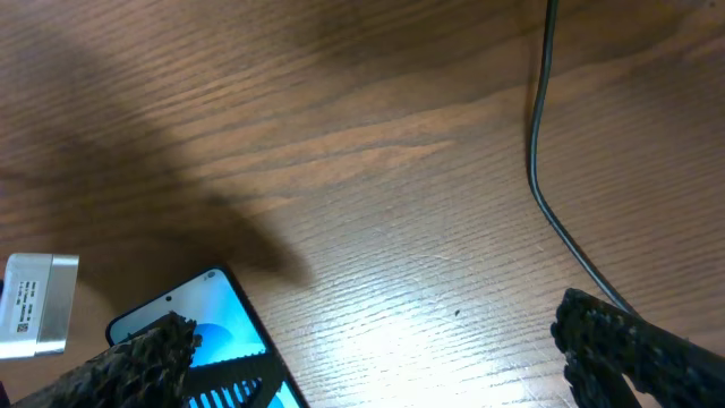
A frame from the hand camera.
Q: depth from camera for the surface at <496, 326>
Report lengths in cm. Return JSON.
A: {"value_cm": 24}
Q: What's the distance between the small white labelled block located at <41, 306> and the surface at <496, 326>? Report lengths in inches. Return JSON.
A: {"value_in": 9}
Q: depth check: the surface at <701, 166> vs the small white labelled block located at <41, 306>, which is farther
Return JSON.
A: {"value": "surface at <701, 166>"}
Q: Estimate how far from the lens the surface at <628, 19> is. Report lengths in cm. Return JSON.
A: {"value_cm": 21}
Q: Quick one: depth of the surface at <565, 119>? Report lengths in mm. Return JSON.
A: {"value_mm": 221}
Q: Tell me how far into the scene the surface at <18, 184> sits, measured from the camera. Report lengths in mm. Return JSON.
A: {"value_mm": 259}
